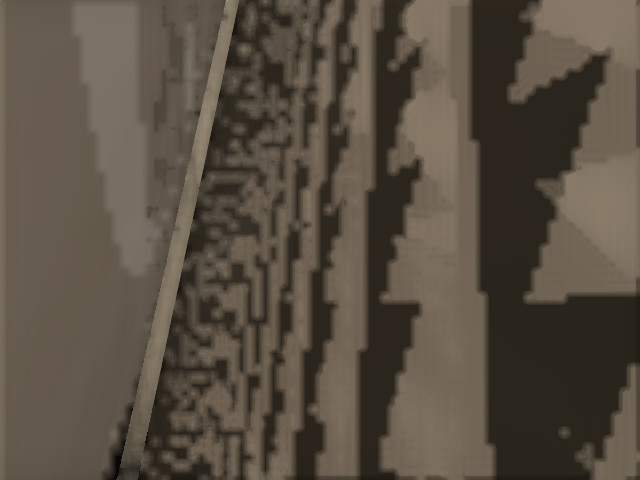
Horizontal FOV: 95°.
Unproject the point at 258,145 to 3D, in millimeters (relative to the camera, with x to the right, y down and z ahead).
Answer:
(-41, -64, 197)

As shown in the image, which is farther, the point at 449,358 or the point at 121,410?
the point at 121,410

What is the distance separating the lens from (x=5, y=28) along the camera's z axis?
0.123 ft

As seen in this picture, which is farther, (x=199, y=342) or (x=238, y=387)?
(x=199, y=342)

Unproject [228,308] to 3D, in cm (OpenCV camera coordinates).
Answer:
(-5.6, 4.2, 17.9)

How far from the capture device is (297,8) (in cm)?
17.2

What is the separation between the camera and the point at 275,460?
0.263 ft

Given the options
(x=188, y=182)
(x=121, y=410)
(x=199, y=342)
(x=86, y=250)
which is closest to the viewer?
(x=86, y=250)

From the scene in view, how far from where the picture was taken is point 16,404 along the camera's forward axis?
0.215 ft

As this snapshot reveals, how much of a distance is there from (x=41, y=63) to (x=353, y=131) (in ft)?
0.202

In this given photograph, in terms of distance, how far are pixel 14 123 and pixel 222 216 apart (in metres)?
0.263

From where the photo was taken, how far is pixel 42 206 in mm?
57

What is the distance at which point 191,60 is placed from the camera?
0.308 meters

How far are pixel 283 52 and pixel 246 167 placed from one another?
0.267 ft

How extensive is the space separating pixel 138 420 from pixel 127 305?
3.566ft

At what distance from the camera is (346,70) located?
0.089 metres

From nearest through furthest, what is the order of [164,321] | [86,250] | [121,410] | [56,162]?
[56,162] → [86,250] → [121,410] → [164,321]

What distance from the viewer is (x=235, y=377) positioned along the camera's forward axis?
5.25 inches

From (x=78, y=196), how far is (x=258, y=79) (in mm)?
229

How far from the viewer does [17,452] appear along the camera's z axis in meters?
0.072

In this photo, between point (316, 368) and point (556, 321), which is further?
point (316, 368)

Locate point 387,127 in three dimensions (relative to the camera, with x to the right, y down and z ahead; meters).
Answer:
(0.015, -0.024, 0.063)

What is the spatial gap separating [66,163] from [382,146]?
6.9cm
